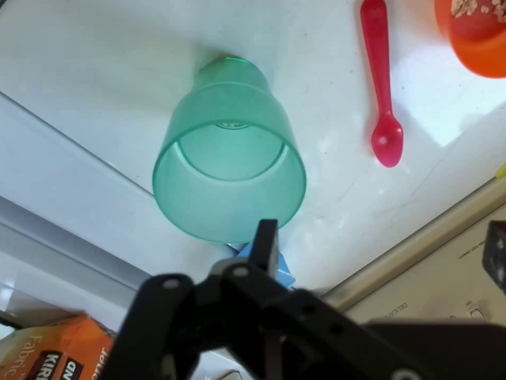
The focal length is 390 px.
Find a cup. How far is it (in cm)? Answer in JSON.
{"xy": [231, 152], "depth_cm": 29.6}
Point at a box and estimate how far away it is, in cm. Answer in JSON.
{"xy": [73, 340], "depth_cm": 42.6}
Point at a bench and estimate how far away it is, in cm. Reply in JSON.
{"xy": [326, 32], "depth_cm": 31.7}
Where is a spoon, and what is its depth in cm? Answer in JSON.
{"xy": [380, 69], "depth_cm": 33.3}
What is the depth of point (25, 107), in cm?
31.5
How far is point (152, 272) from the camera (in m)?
0.445
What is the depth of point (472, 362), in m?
0.083
